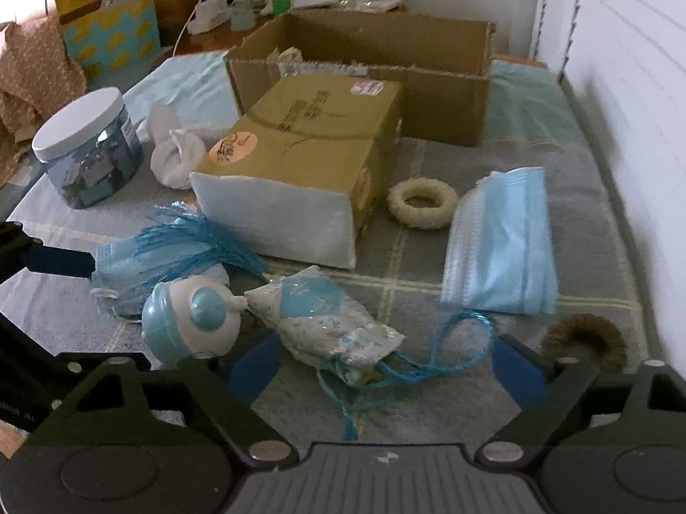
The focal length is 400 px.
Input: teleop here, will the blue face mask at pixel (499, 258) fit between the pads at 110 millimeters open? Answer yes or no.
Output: yes
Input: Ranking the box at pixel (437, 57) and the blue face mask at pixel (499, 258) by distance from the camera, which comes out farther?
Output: It's the box.
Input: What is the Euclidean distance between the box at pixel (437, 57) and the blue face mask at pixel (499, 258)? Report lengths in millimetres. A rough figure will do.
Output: roughly 274 millimeters
